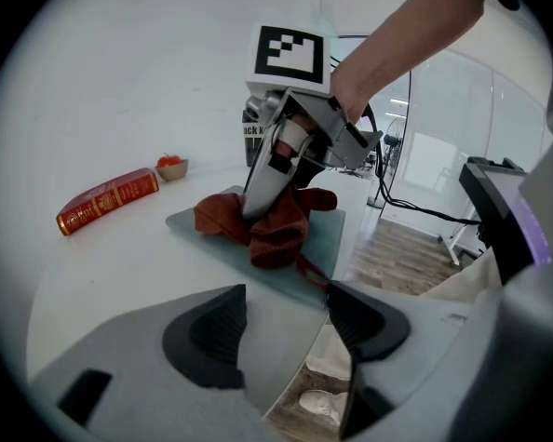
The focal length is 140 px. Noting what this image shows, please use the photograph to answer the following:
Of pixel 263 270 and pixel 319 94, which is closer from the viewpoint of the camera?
pixel 319 94

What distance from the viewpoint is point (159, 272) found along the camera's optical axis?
118 mm

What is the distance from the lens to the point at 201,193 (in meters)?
0.291

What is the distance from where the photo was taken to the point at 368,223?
177.9 centimetres

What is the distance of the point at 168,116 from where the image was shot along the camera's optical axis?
0.356 meters

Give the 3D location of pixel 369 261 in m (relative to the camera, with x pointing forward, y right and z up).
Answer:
(1.229, 0.928, -0.409)

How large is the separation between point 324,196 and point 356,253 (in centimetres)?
143.4

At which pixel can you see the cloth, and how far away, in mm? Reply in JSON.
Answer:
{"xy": [266, 225], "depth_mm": 127}

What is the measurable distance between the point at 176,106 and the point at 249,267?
0.615 meters

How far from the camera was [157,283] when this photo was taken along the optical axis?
10.7 cm

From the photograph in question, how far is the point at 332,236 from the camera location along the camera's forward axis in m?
0.161

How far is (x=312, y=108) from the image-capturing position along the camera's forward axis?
0.284 ft

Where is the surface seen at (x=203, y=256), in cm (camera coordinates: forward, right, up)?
(14.1, -7.9, -3.8)

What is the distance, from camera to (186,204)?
245 millimetres

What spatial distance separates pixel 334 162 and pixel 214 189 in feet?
0.888

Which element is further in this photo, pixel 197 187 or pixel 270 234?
pixel 197 187

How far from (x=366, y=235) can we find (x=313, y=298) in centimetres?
181.3

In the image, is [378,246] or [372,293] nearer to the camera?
[372,293]
